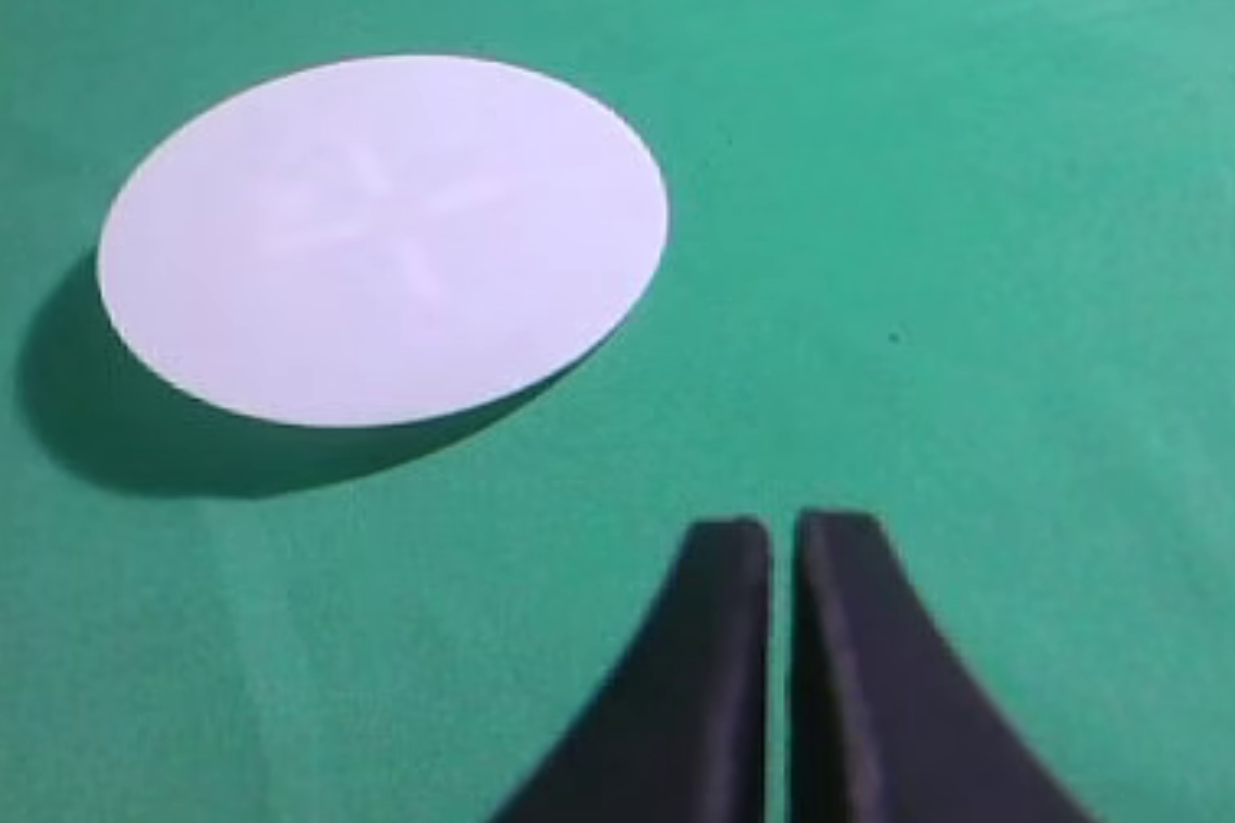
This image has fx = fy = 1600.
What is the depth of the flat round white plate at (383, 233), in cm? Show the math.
Real size: about 11.9 cm
Edge pixels: (99, 241), (664, 241)
Apparent size = 664 - 99 = 565 px
Depth = focal length * real size / apparent size = 1600 * 11.9 / 565 = 33.7 cm
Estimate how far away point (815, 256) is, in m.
0.333
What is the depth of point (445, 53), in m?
0.408
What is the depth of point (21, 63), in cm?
42.5
